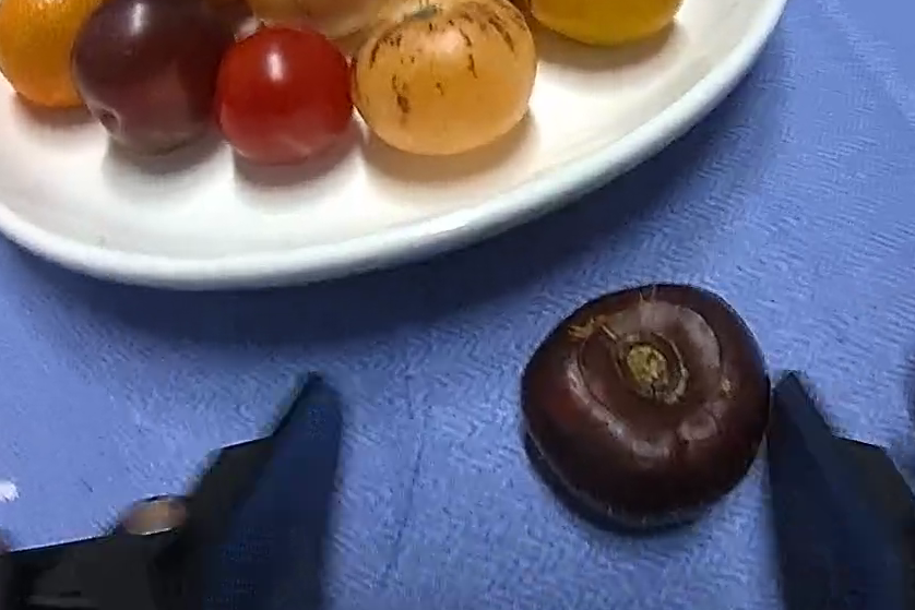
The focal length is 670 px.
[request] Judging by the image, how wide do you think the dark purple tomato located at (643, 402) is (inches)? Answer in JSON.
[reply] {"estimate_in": 1.7}
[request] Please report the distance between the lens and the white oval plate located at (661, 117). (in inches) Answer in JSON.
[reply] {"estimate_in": 4.6}
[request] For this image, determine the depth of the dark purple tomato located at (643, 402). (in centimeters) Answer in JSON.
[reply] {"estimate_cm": 10.4}
